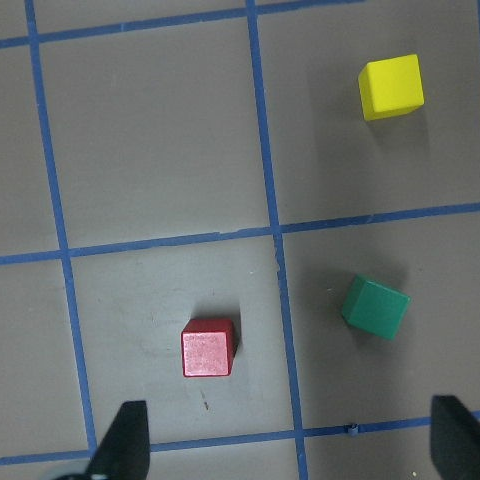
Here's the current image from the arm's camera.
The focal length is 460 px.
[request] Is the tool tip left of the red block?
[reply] Nope.
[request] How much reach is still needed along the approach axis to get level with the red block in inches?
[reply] 11.9 inches.
